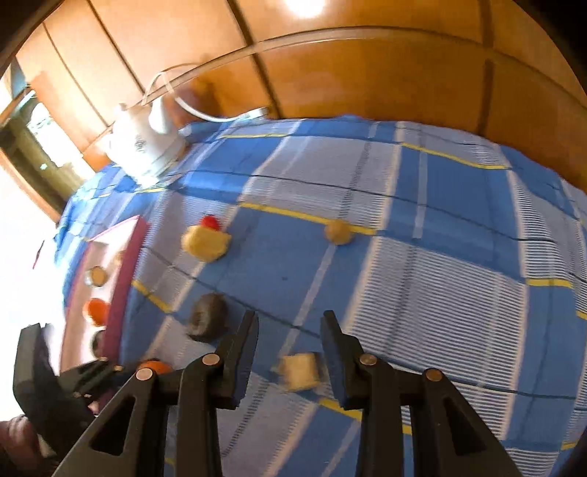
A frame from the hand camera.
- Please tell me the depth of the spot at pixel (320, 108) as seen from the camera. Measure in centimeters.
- about 34.7 cm
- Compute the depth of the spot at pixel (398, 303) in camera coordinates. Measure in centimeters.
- about 16.7 cm
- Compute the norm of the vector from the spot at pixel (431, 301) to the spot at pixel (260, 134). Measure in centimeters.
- about 36.7 cm
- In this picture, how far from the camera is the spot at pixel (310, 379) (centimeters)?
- about 13.3 cm
